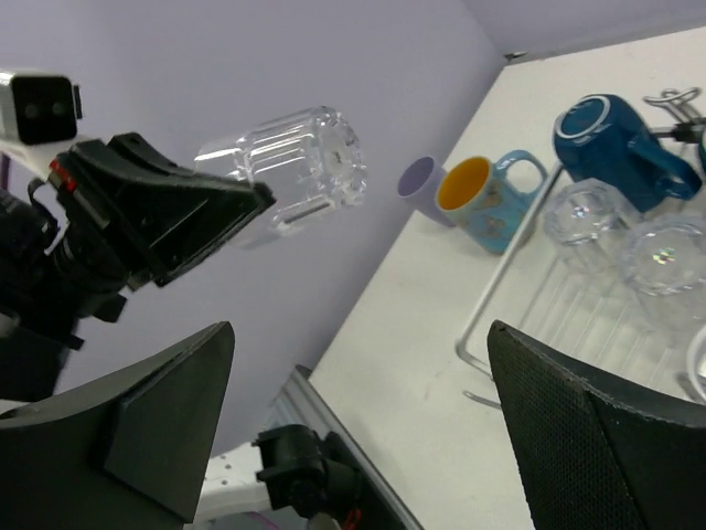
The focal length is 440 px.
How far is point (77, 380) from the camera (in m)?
0.65
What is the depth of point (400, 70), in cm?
77.6
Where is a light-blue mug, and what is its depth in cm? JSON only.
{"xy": [479, 214], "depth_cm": 53.1}
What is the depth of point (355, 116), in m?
0.76
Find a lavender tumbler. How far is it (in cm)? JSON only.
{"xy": [420, 181], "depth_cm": 69.0}
